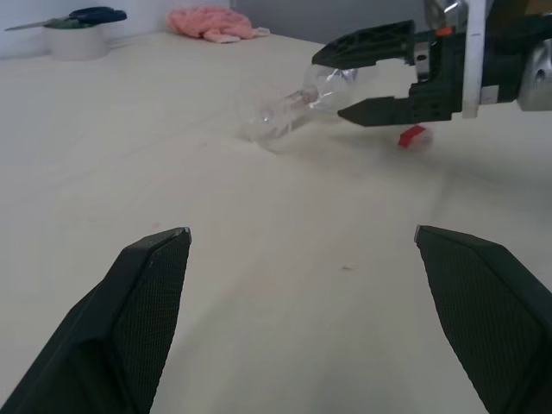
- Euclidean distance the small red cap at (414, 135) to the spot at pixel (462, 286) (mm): 305
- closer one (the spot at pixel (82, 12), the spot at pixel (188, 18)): spot at pixel (82, 12)
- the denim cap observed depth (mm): Not in this picture.
